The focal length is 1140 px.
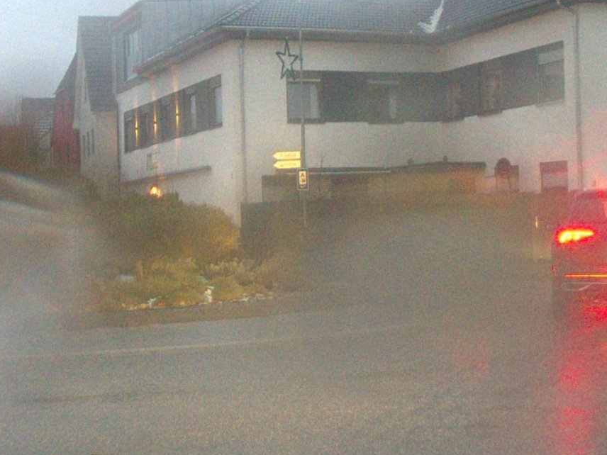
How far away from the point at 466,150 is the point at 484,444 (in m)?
33.1

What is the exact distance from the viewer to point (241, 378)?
984 centimetres

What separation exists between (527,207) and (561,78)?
394 cm

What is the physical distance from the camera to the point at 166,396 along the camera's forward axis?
352 inches

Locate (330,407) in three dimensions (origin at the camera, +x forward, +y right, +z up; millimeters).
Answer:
(8486, 196, -1262)

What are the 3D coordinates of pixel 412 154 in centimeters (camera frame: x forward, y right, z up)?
(4086, 383, 246)

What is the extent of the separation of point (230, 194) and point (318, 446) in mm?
31853

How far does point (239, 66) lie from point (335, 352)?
27756 mm

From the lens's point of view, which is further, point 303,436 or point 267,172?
point 267,172

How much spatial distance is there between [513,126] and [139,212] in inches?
945

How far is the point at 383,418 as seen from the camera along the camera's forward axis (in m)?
8.10

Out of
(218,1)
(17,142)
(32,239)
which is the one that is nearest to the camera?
(32,239)

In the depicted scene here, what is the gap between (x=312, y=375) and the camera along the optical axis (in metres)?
10.0

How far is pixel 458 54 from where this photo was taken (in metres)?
40.1

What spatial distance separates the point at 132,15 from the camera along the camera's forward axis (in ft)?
160

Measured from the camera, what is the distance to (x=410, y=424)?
788 centimetres

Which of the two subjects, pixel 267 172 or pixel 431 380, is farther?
pixel 267 172

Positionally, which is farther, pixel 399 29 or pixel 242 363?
pixel 399 29

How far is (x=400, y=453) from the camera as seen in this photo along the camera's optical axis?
710cm

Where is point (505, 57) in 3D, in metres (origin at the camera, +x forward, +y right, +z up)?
(37.13, 6.45, 5.21)

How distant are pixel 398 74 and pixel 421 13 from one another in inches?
118

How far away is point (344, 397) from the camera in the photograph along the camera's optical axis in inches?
351

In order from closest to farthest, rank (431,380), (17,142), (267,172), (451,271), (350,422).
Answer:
(350,422)
(431,380)
(451,271)
(267,172)
(17,142)
